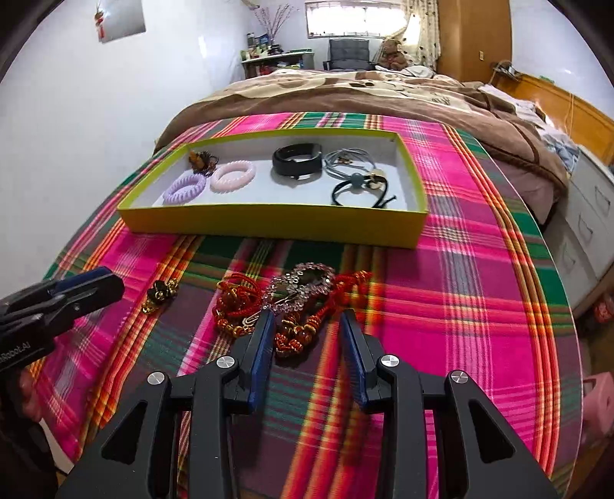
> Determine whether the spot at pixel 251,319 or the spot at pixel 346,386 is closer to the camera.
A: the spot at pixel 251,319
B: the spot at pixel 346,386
B
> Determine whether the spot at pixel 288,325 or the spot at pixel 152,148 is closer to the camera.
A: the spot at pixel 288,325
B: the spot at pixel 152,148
A
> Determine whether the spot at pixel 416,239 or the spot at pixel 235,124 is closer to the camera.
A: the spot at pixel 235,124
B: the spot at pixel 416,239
B
